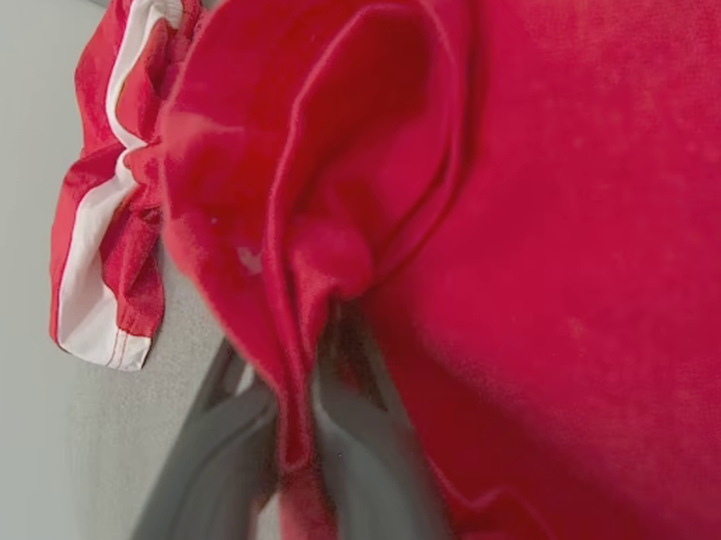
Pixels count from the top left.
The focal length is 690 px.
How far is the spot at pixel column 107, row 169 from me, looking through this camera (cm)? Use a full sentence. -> The camera is separated from the spot at pixel column 107, row 169 by 36.1 centimeters.
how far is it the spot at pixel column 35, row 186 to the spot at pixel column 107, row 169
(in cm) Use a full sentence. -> The Euclidean distance from the spot at pixel column 35, row 186 to the spot at pixel column 107, row 169 measures 58.7 centimeters.
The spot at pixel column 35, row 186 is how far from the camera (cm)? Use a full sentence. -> The z-distance from the camera to the spot at pixel column 35, row 186 is 86.9 centimeters.
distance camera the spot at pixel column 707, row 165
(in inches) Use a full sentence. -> The distance from the camera to the spot at pixel column 707, row 165 is 4.2 inches.
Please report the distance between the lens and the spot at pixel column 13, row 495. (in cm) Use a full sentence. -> The spot at pixel column 13, row 495 is at a depth of 89.3 centimeters.
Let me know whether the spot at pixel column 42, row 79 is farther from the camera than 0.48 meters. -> Yes
